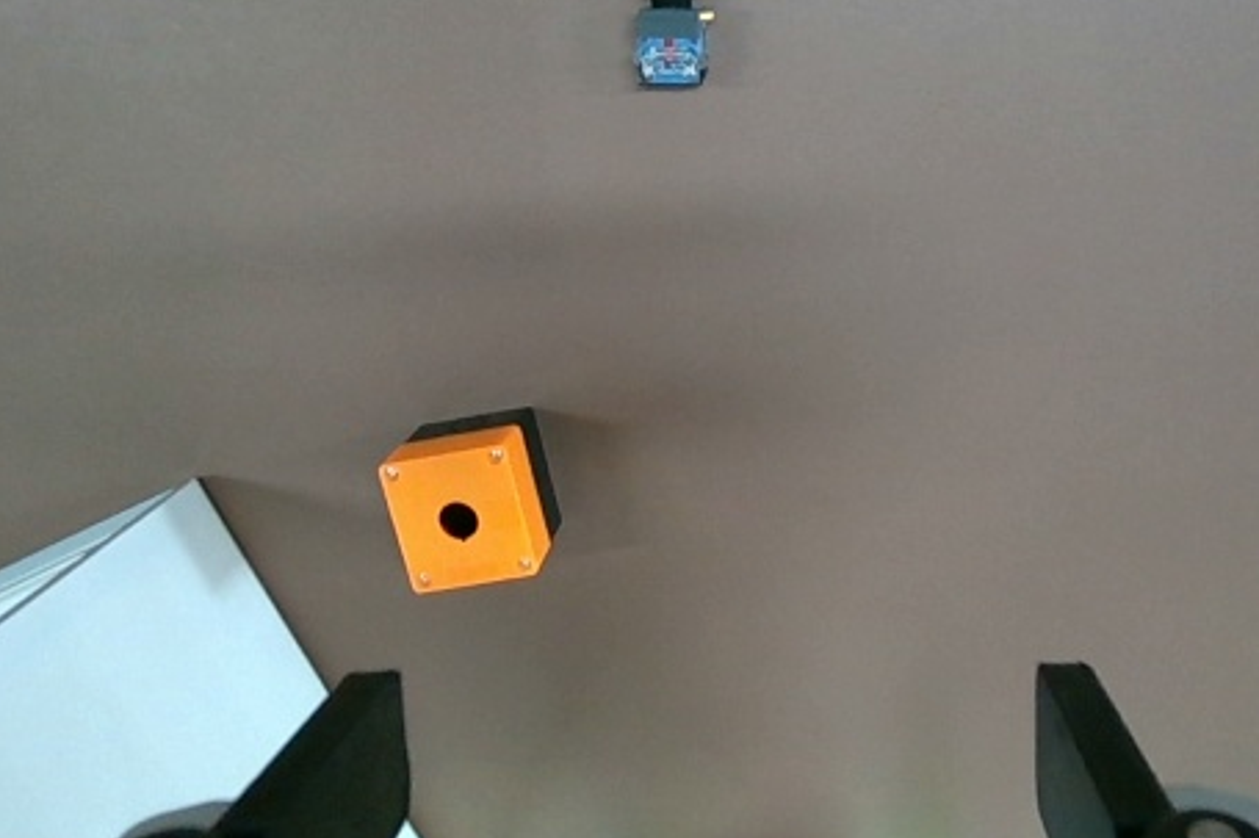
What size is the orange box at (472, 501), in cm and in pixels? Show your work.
Actual size ≈ 8.8 cm
Edge pixels: (391, 515), (552, 488)
Size in pixels = √((552 − 391)² + (515 − 488)²) = 163 px
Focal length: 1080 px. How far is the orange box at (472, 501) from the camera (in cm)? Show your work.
Distance from the camera = focal length × actual size / size in pixels = 1080 × 8.8 / 163 = 58.3 cm
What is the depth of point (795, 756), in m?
0.681
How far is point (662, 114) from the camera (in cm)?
59.0
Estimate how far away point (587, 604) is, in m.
0.658
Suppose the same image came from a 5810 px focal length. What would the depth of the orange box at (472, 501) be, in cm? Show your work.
Distance from the camera = focal length × actual size / size in pixels = 5810 × 8.8 / 163 = 313.7 cm
